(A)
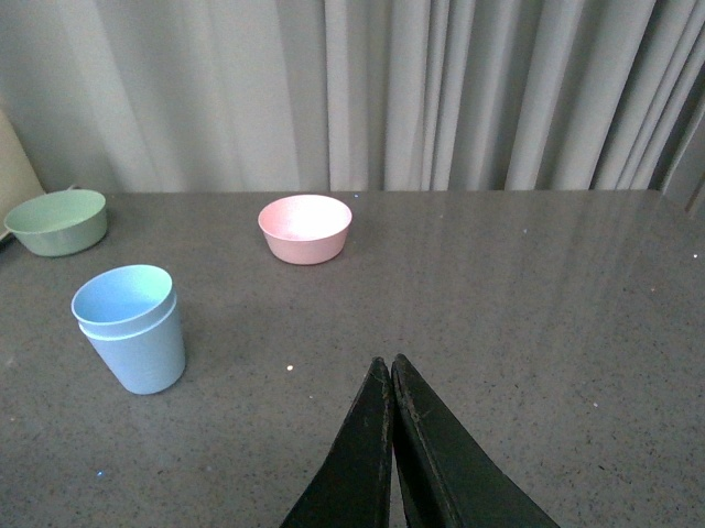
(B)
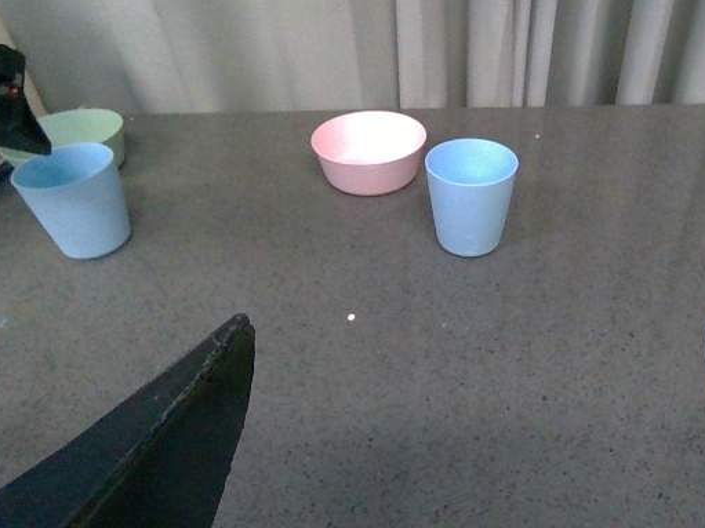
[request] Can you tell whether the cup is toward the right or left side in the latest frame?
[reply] right
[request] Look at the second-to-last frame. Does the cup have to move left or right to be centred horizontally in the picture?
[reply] right
